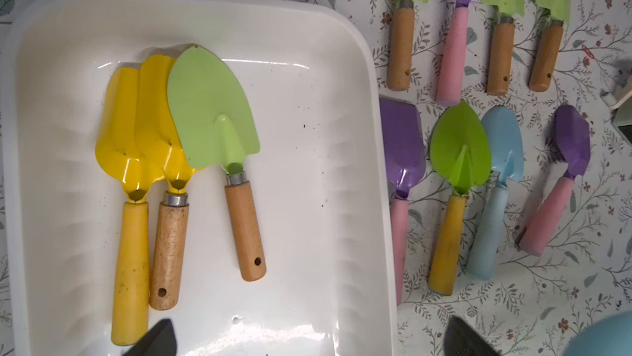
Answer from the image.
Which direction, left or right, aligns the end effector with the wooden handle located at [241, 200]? Left, I think.
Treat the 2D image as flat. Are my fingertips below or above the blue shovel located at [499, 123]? In the 2D image, the fingertips are below the blue shovel located at [499, 123].
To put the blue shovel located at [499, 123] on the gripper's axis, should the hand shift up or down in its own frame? To aim directly at the blue shovel located at [499, 123], the end effector must shift, in its own frame, down.
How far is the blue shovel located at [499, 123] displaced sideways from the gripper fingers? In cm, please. Roughly 23.5 centimeters to the right for the blue shovel located at [499, 123].
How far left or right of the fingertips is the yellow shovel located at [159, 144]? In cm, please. I'd say 11.0 centimeters to the left.
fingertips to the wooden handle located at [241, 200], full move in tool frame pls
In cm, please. The hand-frame displacement from the fingertips to the wooden handle located at [241, 200] is 5.5 centimeters to the left, 5.1 centimeters down and 14.6 centimeters forward.
